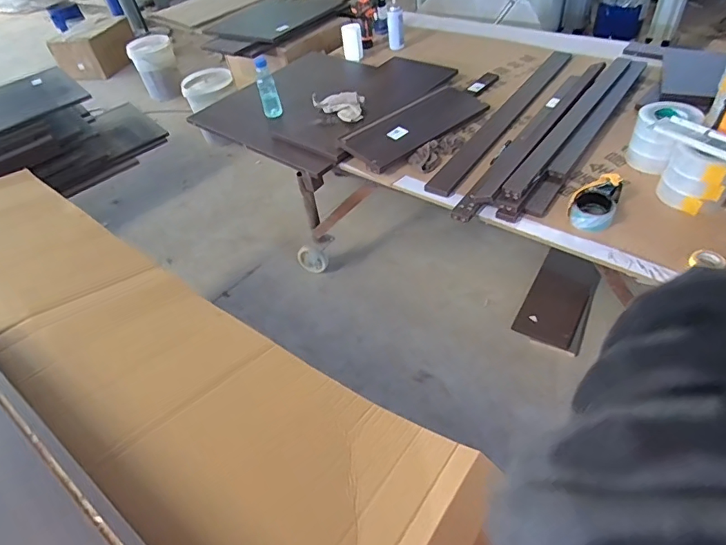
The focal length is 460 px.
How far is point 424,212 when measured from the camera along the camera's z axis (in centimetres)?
206.6

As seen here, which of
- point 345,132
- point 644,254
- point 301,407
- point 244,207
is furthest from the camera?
point 244,207

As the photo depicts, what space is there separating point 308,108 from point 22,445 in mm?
1400

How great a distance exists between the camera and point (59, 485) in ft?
2.004

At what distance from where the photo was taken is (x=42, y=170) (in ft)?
7.611

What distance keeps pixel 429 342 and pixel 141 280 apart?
1033 millimetres

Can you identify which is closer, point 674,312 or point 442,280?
point 674,312

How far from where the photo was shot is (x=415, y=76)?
195.7 centimetres

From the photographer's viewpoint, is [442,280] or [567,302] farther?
[442,280]

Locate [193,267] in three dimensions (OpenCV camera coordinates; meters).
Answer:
(-0.825, -0.023, 2.235)

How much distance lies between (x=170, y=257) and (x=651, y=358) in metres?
2.462

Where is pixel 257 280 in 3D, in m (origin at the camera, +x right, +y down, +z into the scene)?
(-0.485, 0.035, 2.101)

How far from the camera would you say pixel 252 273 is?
2122 millimetres

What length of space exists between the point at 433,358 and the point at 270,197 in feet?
4.167

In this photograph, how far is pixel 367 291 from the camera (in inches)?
75.94

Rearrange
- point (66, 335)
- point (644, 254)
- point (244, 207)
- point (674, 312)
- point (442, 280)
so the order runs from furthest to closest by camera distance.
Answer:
point (244, 207) → point (442, 280) → point (644, 254) → point (66, 335) → point (674, 312)

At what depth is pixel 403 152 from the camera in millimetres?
1435

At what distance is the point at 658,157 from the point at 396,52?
1.352m

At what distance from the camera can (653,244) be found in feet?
3.664

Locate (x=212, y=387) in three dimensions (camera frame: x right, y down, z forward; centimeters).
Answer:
(-26.6, 20.4, 81.3)

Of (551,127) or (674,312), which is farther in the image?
(551,127)

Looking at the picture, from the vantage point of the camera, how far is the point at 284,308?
200.5 centimetres

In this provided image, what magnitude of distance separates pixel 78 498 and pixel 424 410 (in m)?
1.149
